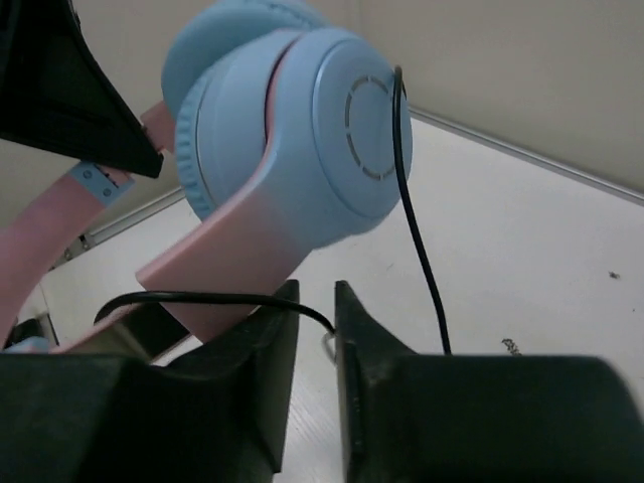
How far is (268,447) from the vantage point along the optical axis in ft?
0.27

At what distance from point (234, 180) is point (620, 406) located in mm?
111

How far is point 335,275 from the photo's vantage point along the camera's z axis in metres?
0.52

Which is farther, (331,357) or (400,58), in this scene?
(400,58)

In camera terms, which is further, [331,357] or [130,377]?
[331,357]

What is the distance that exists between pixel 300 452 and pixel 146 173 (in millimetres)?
287

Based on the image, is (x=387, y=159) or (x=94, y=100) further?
(x=94, y=100)

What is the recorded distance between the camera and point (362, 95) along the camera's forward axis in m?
0.13

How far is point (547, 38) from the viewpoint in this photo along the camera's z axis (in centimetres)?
55.5

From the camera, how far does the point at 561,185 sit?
589 millimetres

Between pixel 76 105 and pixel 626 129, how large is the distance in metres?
0.64

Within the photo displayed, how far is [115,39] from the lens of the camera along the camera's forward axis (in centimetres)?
58.9

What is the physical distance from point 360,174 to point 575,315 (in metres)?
0.41

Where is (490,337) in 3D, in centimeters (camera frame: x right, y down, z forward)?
(17.3, 10.8, 42.7)

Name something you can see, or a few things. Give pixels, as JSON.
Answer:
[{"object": "black cable", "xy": [418, 243]}]

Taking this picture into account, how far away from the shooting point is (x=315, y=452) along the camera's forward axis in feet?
1.21

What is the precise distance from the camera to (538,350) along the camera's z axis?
1.344 feet

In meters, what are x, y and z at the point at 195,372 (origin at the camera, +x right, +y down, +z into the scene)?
(-0.023, 0.023, 0.067)
